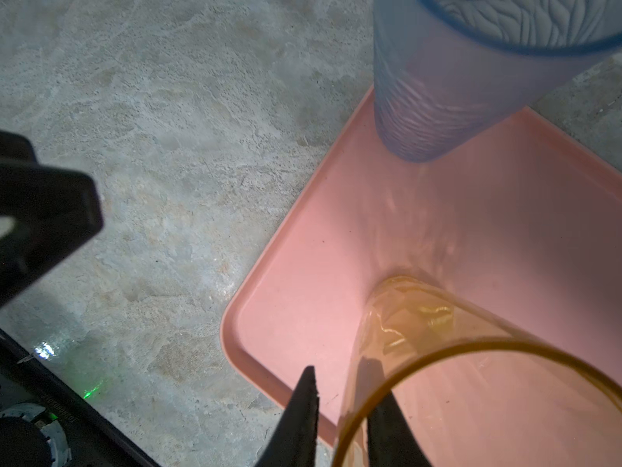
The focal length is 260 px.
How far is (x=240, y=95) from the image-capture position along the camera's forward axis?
0.213 metres

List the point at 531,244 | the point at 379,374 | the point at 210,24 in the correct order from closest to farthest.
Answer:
the point at 379,374 → the point at 531,244 → the point at 210,24

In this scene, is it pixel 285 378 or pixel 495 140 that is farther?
pixel 285 378

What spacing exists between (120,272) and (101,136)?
0.347 feet

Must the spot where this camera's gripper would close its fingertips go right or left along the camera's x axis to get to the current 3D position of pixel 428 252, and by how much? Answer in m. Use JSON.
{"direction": "right", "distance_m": 0.081}

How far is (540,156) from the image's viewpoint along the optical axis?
17.9 cm

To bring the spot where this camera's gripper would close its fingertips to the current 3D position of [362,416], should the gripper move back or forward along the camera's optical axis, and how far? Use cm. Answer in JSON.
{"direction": "back", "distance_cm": 2.1}

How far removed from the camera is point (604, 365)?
0.176m

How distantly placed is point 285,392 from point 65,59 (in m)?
0.311

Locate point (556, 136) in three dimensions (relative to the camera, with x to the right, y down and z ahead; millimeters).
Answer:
(178, -66, 174)

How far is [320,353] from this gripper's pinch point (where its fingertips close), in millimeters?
119

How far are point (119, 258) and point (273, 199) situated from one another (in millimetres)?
137

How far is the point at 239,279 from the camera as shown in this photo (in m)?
0.217

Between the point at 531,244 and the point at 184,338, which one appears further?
the point at 184,338

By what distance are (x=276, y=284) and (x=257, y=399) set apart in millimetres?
90

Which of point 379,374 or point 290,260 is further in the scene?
point 290,260

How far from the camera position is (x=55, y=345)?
24.4 cm

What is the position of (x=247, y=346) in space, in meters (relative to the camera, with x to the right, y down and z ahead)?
(-0.050, 0.085, 0.217)

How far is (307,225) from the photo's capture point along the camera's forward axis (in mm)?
206

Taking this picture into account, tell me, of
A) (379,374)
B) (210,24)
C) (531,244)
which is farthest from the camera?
(210,24)

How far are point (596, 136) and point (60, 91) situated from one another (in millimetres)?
424

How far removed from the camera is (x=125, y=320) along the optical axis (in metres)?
0.233

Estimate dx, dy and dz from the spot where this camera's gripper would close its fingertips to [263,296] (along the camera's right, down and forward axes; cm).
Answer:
(-4.6, -0.3, 11.9)

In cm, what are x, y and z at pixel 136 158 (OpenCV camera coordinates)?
(-14.1, -5.7, 22.7)

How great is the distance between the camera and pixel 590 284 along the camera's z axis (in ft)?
0.578

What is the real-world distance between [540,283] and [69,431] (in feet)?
1.302

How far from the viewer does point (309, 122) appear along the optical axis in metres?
0.205
